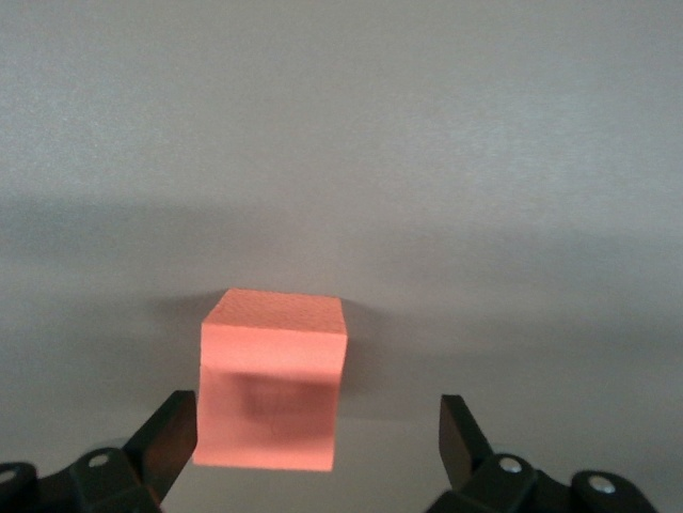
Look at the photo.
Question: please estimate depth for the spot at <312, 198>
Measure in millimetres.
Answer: Roughly 213 mm.

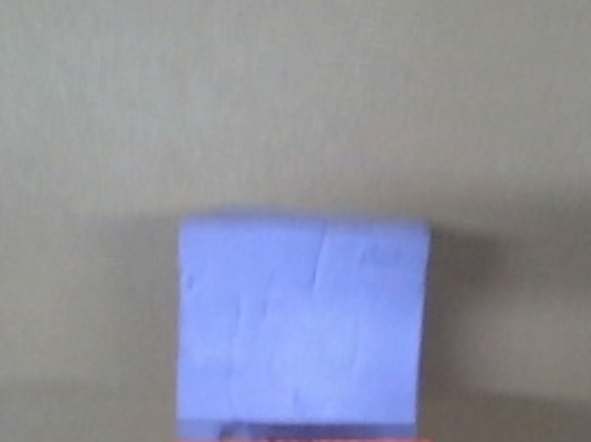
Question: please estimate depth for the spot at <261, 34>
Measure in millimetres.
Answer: Roughly 270 mm.

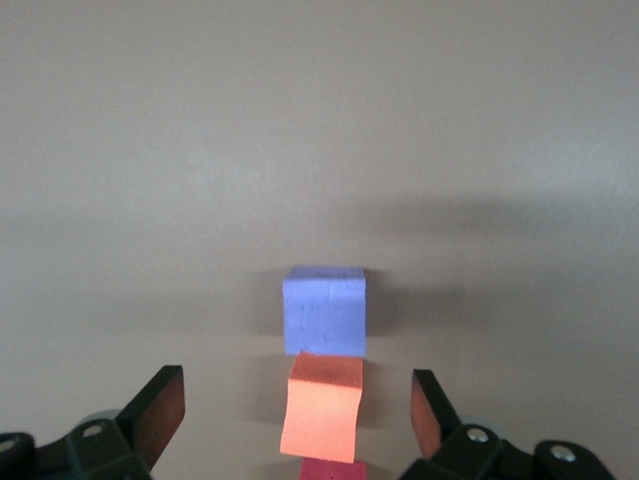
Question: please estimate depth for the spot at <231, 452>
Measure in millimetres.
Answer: Roughly 374 mm.

